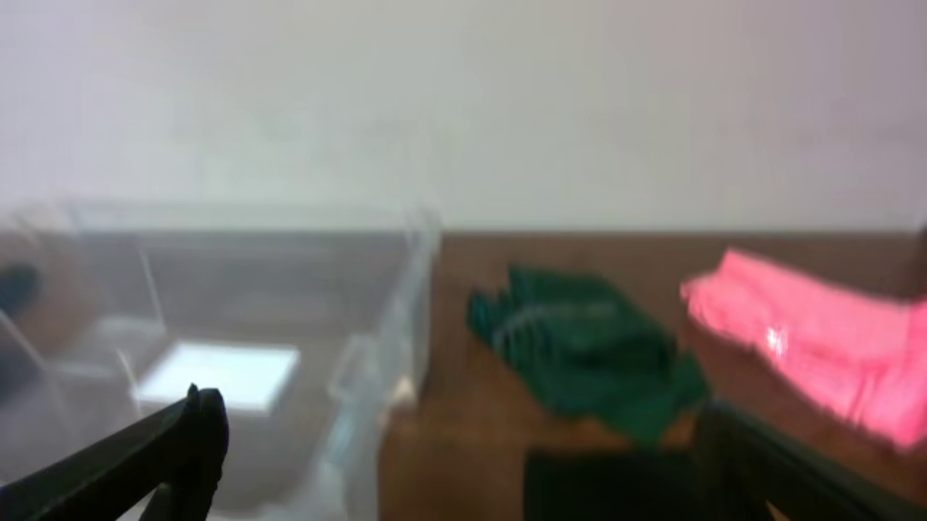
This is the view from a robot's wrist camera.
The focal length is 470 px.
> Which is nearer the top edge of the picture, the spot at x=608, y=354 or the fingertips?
the spot at x=608, y=354
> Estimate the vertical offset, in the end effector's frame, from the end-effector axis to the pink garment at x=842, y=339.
down 145 millimetres
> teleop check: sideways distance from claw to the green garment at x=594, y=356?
right 103 millimetres
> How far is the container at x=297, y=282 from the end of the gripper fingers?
356 millimetres
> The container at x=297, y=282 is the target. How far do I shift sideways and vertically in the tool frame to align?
left 147 millimetres and down 123 millimetres
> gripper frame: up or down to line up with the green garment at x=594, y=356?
down
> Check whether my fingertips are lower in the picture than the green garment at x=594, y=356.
yes
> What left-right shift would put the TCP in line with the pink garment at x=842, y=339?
right 308 millimetres
